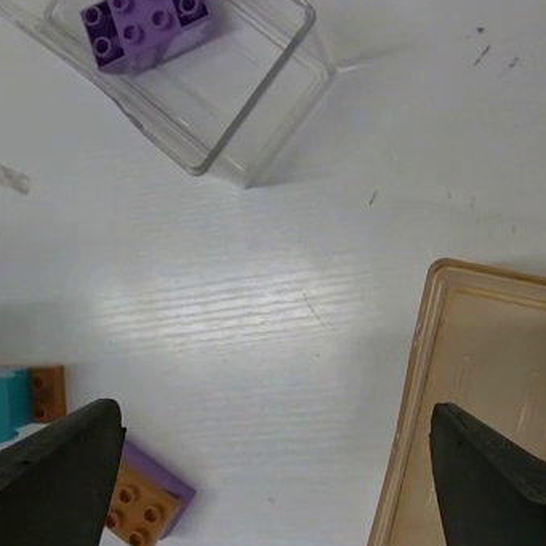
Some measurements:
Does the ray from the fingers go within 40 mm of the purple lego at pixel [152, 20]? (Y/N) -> N
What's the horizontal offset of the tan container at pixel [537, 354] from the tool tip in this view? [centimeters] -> From here, 11.6 cm to the right.
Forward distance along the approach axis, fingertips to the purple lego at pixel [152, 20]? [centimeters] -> Approximately 22.5 cm.
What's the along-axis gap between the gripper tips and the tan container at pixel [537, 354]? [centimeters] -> About 9.9 cm.
